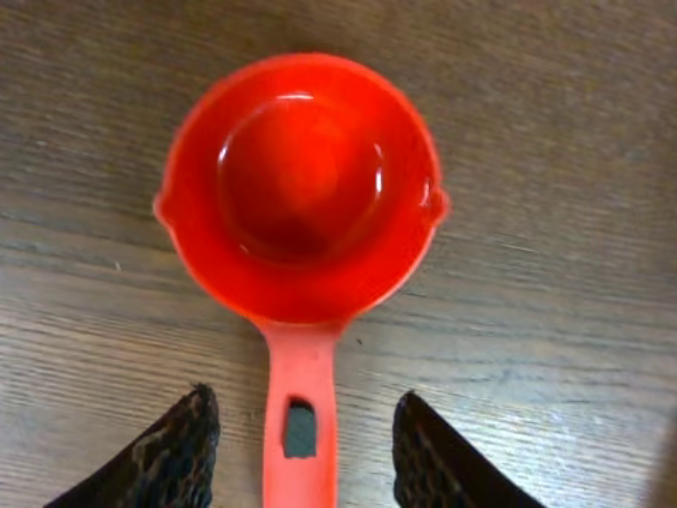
the orange-red scoop at pixel (299,184) camera distance (inches)	4.8
distance from point (106,466) to the orange-red scoop at pixel (299,184) (inches)	3.2
farthest of point (522,174) and point (106,466)	point (522,174)
camera-to-point (33,69) distance (inches)	4.3
